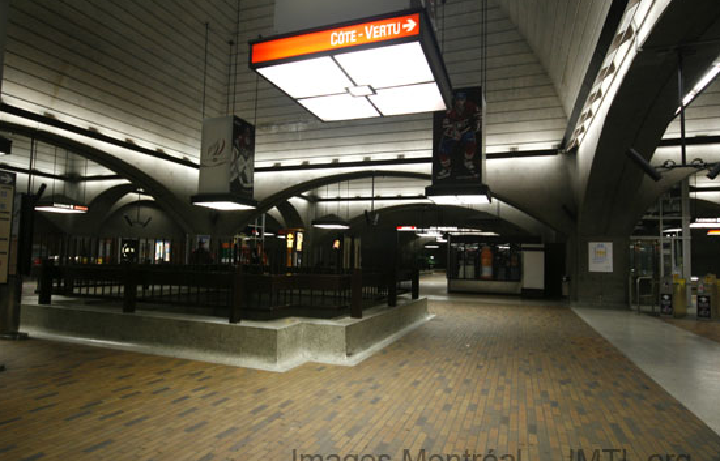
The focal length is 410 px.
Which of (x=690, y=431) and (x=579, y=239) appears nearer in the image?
(x=690, y=431)

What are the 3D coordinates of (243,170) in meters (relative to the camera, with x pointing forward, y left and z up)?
(9.82, 2.79, 1.44)

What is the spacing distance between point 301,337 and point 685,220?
13290 mm

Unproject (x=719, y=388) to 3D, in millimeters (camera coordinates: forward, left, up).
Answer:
(4577, -4011, -1765)

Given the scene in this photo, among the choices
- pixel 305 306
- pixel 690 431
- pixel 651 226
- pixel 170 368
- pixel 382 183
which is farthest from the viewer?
pixel 382 183

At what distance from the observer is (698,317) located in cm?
1039

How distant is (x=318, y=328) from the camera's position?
5.48m

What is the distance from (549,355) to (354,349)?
293 cm

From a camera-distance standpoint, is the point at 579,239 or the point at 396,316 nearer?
the point at 396,316

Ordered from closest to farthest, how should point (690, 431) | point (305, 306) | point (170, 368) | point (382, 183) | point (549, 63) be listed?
1. point (690, 431)
2. point (170, 368)
3. point (305, 306)
4. point (549, 63)
5. point (382, 183)

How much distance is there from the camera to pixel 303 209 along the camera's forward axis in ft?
71.8

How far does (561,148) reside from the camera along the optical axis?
41.7 feet

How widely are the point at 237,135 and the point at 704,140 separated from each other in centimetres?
1201

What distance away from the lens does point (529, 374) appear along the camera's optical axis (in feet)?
16.6

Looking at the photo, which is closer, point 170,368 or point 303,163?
point 170,368

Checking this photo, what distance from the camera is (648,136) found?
28.3 ft

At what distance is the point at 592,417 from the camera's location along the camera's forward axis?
367 cm

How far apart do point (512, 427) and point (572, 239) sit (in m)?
11.8

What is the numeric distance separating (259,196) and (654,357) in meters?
14.2

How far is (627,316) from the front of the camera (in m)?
10.6

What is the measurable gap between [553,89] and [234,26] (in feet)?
30.0

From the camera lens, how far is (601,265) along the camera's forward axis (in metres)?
12.9

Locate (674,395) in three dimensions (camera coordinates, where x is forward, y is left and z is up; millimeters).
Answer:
(4322, -3320, -1736)
